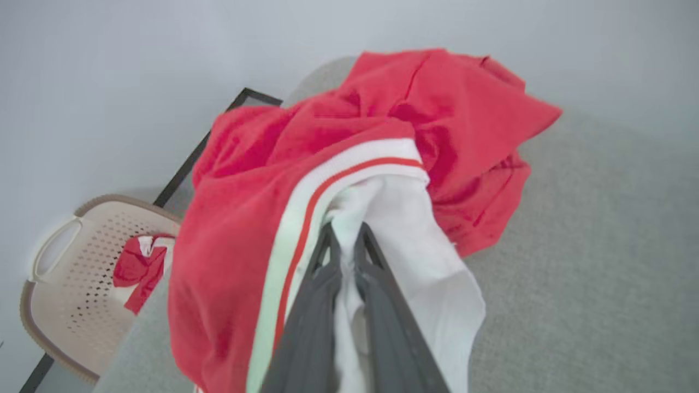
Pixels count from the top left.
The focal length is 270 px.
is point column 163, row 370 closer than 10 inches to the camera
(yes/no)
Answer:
yes
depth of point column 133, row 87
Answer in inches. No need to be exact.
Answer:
That's 16 inches.
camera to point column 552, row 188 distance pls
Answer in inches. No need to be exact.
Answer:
Depth: 7 inches.
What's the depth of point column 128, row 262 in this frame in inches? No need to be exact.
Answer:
19 inches, roughly.
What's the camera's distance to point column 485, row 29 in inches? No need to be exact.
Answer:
Estimated at 13 inches.
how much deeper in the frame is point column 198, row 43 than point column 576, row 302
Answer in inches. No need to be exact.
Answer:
Approximately 13 inches.
